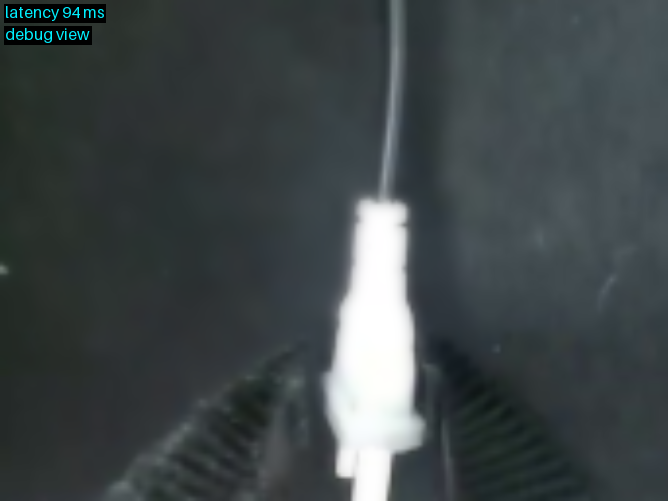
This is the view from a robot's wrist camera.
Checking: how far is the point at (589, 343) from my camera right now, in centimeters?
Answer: 12.4 centimeters
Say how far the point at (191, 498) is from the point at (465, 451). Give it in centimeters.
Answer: 3.9 centimeters
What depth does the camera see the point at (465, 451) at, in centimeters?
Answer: 9.6 centimeters
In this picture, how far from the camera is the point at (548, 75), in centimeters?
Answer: 10.9 centimeters
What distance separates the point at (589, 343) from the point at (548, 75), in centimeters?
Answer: 5.1 centimeters
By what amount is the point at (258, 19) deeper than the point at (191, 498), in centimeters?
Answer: 2.0 centimeters
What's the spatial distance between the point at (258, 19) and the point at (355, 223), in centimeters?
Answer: 3.8 centimeters
